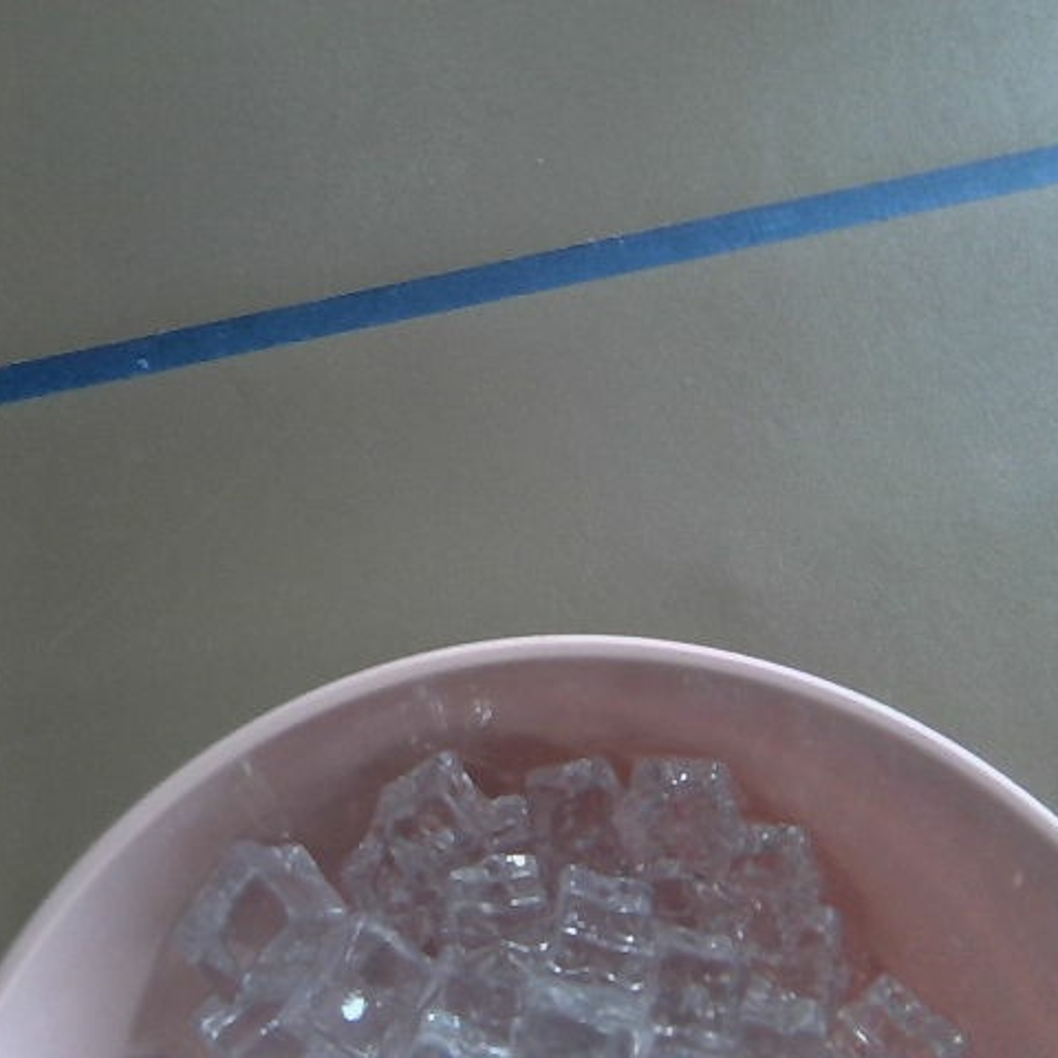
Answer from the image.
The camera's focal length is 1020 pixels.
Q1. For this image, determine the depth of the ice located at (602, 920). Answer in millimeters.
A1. Depth: 206 mm.

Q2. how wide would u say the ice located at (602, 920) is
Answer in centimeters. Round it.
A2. 2 cm, roughly.

